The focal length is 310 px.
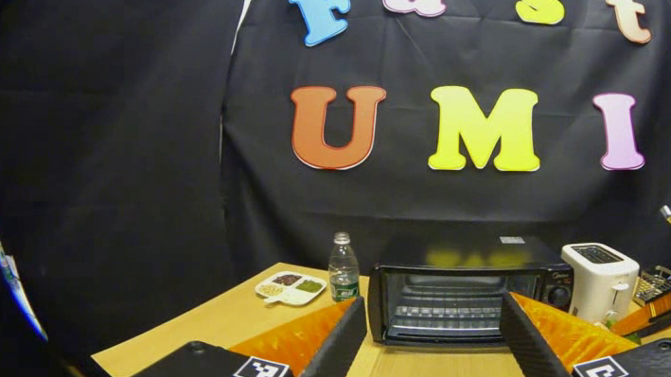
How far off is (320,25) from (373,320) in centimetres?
98.2

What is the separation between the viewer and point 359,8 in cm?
86.0

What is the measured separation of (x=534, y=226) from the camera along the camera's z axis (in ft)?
2.31

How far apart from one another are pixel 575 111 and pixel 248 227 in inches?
44.39

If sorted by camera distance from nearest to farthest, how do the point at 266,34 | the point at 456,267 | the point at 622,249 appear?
the point at 456,267 → the point at 622,249 → the point at 266,34

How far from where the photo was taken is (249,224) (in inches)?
39.37

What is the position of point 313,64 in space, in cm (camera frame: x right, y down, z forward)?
(-9.6, -44.7, 91.5)

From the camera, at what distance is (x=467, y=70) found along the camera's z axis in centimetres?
76.9

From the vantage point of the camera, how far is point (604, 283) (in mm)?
336

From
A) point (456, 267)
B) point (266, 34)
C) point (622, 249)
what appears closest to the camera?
point (456, 267)

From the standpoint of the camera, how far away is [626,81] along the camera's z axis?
0.56m

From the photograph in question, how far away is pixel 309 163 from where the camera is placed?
36.44 inches

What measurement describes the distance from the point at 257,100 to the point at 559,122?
37.90 inches

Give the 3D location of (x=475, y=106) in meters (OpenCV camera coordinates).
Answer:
(0.389, -0.270, 0.764)

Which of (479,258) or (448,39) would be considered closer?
(479,258)

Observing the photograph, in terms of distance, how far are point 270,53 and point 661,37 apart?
1.43m

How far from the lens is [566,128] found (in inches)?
26.15

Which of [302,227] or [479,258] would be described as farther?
[302,227]

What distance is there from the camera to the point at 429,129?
0.81m

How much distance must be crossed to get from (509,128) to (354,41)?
1.916ft

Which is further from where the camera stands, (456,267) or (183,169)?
(183,169)

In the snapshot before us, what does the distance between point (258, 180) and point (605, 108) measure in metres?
1.12

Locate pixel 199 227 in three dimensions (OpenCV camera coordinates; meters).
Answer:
(-0.455, 0.142, 0.910)
